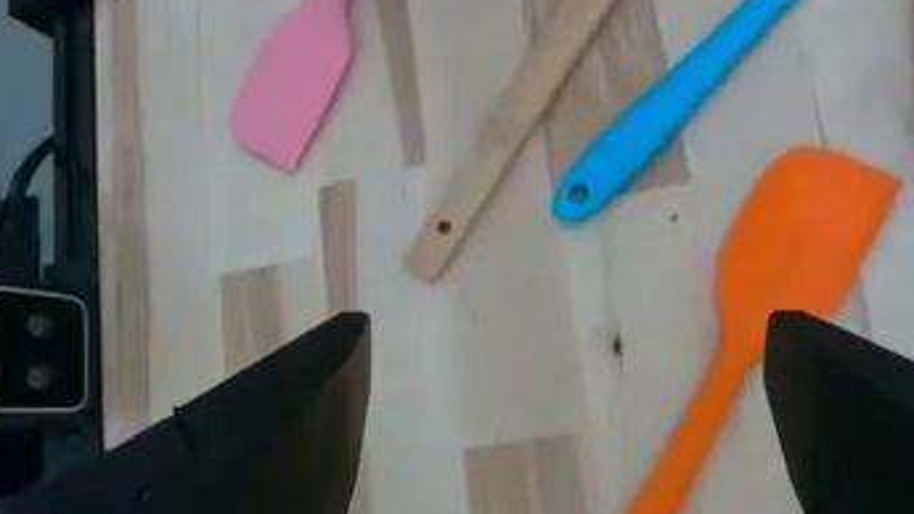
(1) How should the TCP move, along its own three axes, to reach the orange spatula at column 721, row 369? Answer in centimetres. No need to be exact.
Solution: It's 6 cm right, 9 cm down and 13 cm forward.
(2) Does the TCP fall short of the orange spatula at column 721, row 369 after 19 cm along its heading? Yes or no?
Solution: no
